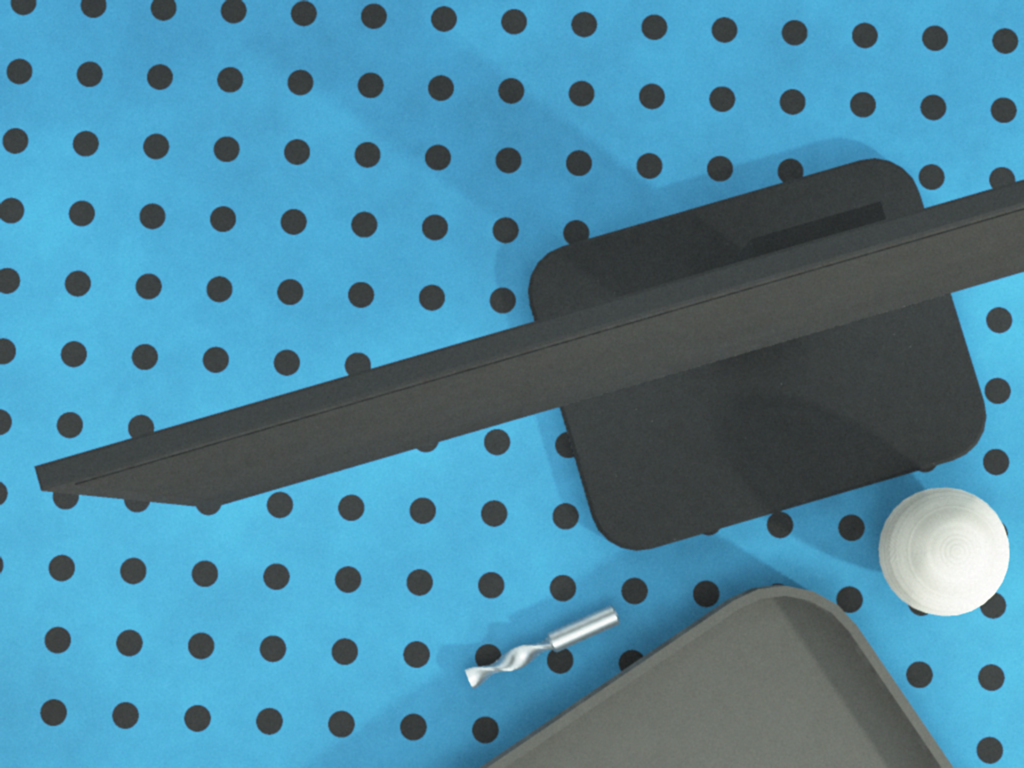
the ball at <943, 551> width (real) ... 6 centimetres.
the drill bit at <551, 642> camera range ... 108 centimetres.
